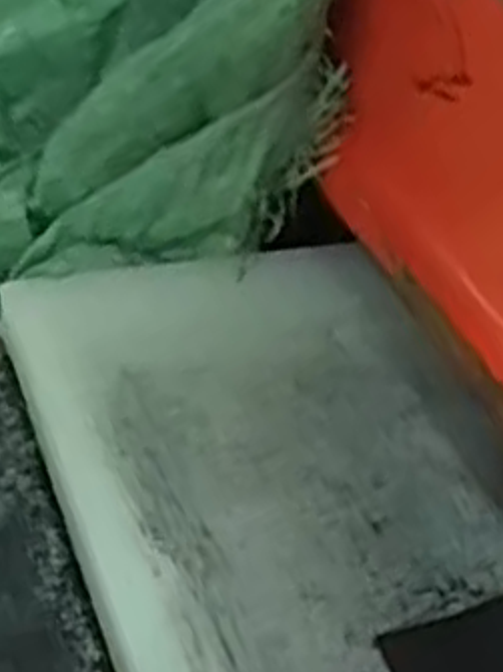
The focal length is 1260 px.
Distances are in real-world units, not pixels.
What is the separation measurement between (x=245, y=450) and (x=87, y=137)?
201 mm

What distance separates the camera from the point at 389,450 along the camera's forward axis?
2.164 feet

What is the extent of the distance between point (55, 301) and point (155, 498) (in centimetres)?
15.2

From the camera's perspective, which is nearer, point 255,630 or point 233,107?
point 255,630

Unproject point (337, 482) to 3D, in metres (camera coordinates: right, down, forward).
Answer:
(0.044, 0.074, 0.635)

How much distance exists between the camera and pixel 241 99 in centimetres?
72.8

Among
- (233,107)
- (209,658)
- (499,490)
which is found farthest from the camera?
(233,107)

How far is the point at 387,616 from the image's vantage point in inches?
22.45

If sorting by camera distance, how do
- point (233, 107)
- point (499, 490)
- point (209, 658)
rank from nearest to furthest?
point (209, 658) < point (499, 490) < point (233, 107)

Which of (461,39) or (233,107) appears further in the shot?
(233,107)

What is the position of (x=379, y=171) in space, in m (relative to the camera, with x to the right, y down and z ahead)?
(0.074, -0.093, 0.747)

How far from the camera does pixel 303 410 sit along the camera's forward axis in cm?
68.5

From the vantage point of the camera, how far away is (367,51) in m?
0.735

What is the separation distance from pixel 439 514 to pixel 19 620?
8.41 inches

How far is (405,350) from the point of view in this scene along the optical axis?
708 mm

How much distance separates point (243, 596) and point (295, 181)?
11.34 inches

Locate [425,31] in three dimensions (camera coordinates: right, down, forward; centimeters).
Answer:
(8.9, -15.4, 67.2)

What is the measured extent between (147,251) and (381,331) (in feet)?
0.523

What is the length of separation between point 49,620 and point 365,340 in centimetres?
24.7

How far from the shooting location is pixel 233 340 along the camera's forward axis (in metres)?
0.711

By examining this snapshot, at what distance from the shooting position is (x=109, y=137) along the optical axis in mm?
716

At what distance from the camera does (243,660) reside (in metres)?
0.542
